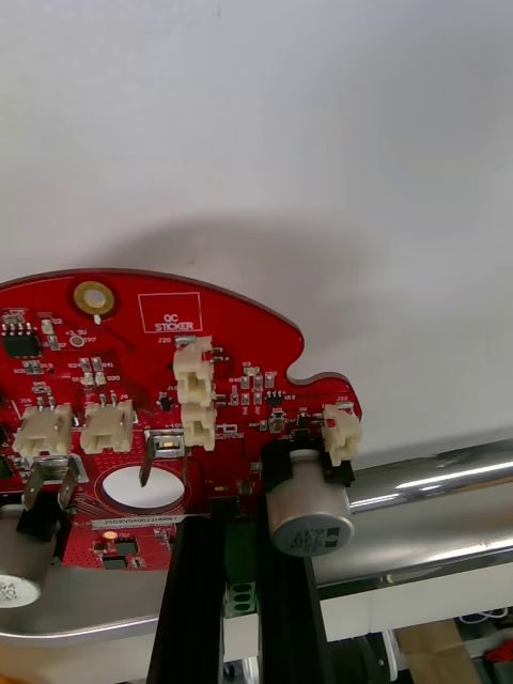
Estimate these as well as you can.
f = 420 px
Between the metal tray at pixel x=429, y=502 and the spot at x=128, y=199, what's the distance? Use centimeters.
About 14.0 cm apart.
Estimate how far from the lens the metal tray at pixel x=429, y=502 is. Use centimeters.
About 14.8 cm.
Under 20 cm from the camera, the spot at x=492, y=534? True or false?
True.
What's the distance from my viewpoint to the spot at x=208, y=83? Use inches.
I'd say 3.2 in.
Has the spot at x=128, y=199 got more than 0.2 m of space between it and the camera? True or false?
False.
